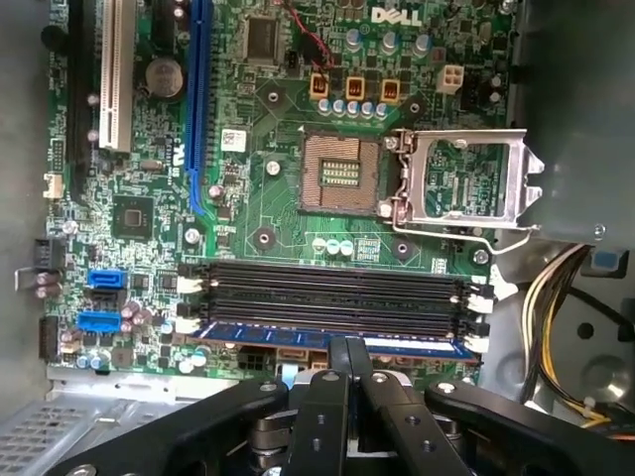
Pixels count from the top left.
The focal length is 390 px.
Prompt: how far the surface at x=402, y=445 from the surface at x=458, y=145
In centimeters, please.
Response: 15.6 centimeters.

Prompt: What depth would a depth sensor at the camera report for the surface at x=402, y=445 in centimeters?
Response: 7.8 centimeters.

Prompt: Give me the depth of the surface at x=447, y=94. In centimeters, please.
Response: 20.5 centimeters.

